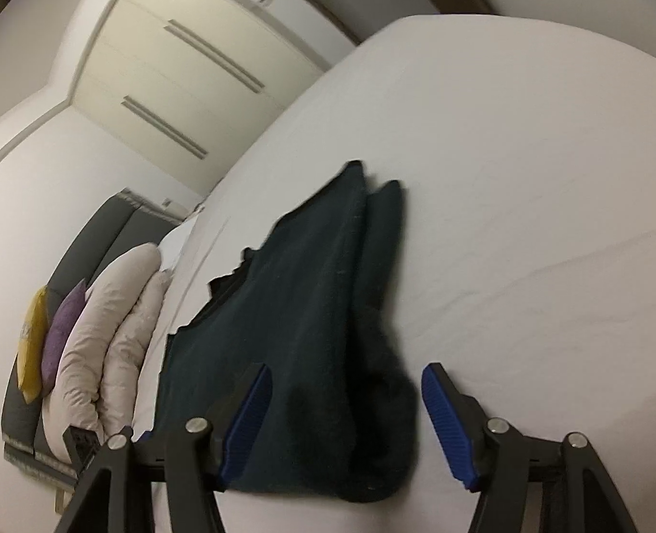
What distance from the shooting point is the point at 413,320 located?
0.164 metres

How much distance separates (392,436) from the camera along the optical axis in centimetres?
12.5

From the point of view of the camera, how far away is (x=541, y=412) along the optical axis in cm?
8.4

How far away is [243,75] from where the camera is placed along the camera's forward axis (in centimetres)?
186.1

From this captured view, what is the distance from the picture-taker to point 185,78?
1.803 metres

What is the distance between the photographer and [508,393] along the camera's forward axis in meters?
0.100

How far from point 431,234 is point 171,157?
2785 mm

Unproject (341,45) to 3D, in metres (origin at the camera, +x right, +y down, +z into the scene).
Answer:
(0.082, -1.967, 2.074)

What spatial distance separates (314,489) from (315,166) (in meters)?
0.439

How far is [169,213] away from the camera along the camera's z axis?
208.2cm

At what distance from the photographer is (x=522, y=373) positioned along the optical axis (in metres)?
0.100

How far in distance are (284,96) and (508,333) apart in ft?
7.836

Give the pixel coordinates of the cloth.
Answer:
[306,342]

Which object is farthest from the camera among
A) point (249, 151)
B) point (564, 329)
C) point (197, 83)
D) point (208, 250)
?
point (197, 83)

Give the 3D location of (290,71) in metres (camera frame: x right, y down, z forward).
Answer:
(-0.305, -1.488, 1.878)

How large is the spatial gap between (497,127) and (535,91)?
5.6cm

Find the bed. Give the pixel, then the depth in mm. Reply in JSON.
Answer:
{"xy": [560, 197], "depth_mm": 121}

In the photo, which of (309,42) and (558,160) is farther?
(309,42)

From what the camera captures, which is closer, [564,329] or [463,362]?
[564,329]
